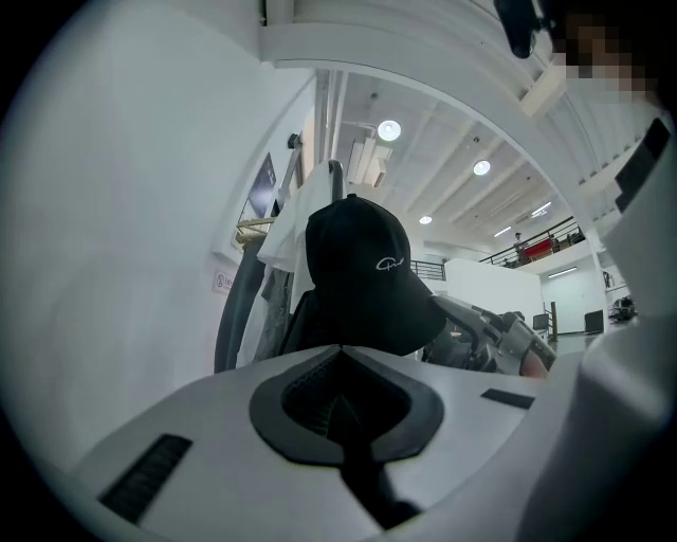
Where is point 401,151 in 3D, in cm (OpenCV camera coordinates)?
(197.7, -365.7, 418.3)

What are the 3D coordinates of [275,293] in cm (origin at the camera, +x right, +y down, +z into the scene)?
(-18.0, 7.3, 43.9)

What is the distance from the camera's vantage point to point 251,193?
2.937ft

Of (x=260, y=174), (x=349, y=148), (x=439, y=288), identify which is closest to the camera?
(x=260, y=174)

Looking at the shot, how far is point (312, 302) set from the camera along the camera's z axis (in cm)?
21.0

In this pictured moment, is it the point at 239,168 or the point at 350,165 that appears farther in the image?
the point at 350,165

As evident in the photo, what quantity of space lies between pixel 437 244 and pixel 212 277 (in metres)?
8.744

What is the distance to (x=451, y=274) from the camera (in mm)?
6229

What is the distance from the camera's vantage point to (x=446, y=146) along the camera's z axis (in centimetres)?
367.5

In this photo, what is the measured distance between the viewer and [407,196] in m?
6.164

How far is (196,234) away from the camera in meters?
0.519

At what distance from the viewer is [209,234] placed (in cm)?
60.9

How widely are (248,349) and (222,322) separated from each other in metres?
0.121

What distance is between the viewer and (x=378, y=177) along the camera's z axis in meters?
3.925

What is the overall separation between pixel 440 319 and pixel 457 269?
7.532 m

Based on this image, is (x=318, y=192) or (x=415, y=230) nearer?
(x=318, y=192)

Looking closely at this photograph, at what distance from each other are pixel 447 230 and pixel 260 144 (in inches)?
350.71

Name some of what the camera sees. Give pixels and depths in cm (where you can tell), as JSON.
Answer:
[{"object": "cap", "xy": [364, 278]}, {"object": "rack", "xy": [336, 181], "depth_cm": 36.2}]
